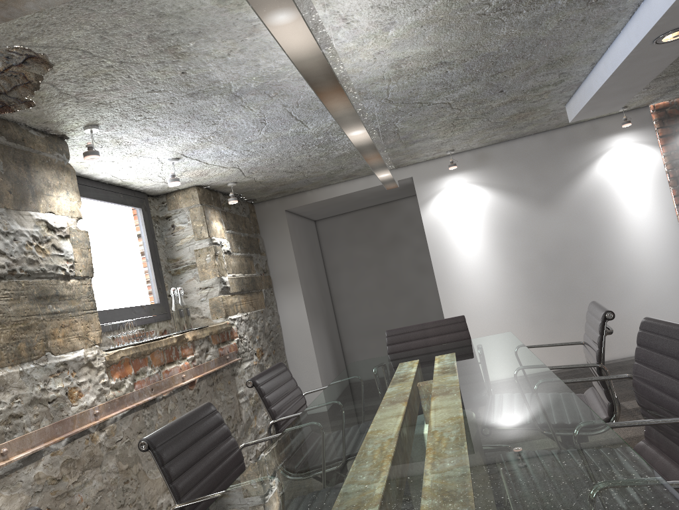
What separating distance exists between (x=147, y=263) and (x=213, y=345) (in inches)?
31.2

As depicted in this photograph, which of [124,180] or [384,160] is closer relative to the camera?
[384,160]

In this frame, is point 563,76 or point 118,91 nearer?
point 118,91

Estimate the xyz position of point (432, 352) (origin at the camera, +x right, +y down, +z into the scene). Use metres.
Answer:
(0.49, 0.51, 3.07)

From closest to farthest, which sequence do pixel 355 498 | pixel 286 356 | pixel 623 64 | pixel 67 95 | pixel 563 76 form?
1. pixel 355 498
2. pixel 67 95
3. pixel 623 64
4. pixel 563 76
5. pixel 286 356

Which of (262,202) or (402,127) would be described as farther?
(262,202)

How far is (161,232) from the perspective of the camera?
4555 mm

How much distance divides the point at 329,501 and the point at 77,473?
171cm

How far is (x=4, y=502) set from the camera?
6.88ft

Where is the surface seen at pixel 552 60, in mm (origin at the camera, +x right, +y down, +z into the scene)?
(1217, -1110, 3367)

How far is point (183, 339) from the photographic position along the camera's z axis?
12.0 feet

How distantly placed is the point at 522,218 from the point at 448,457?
4.42 meters

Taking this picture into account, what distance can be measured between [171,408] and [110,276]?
98cm

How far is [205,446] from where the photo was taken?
1.90 meters

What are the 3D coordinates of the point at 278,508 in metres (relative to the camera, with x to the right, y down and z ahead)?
(-0.13, 0.53, 1.23)

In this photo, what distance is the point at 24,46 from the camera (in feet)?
6.49

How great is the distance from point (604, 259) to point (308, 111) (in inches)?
131

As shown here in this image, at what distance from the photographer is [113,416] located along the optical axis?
2.70 m

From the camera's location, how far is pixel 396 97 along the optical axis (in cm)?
342

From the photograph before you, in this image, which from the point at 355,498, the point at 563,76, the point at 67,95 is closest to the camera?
the point at 355,498

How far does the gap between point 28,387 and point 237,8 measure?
1.64m

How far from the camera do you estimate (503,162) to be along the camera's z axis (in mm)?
5464

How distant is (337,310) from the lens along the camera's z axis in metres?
7.09
